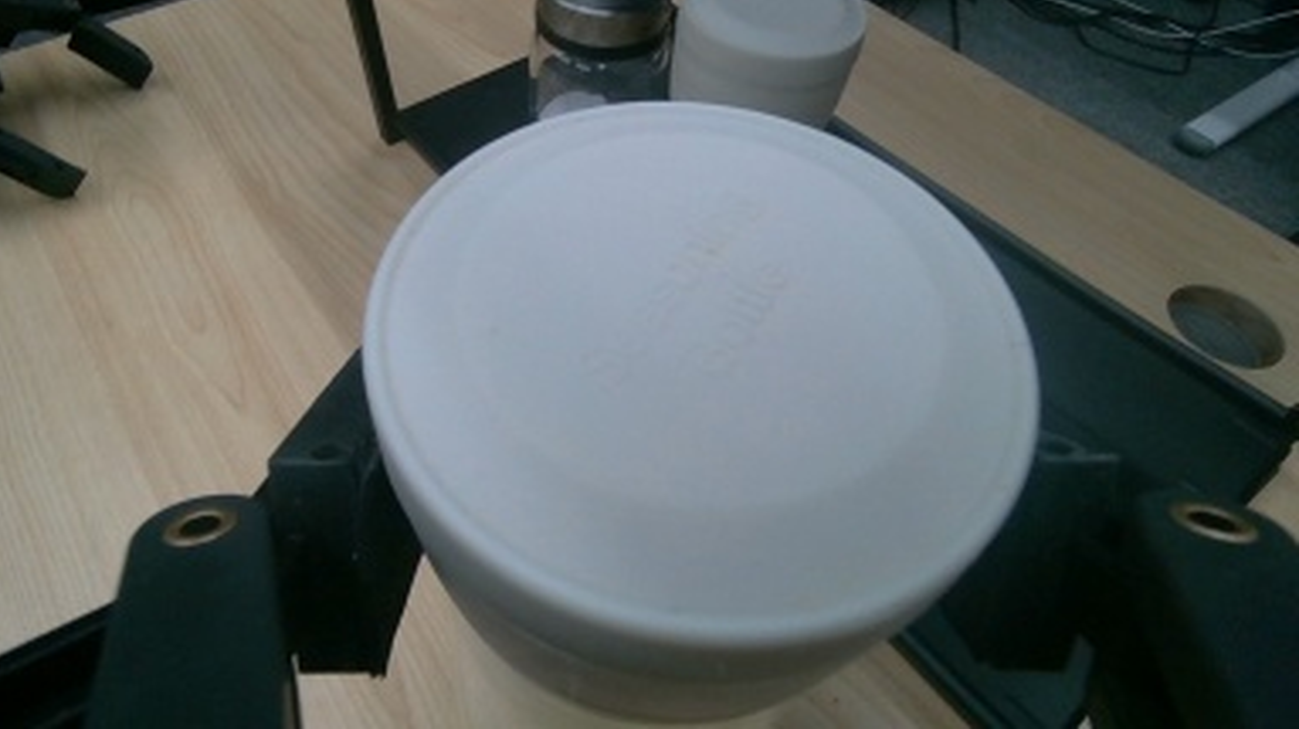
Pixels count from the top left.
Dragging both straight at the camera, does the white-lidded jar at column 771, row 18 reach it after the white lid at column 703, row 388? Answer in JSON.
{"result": "yes"}
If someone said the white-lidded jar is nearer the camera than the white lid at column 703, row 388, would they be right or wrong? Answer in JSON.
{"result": "wrong"}
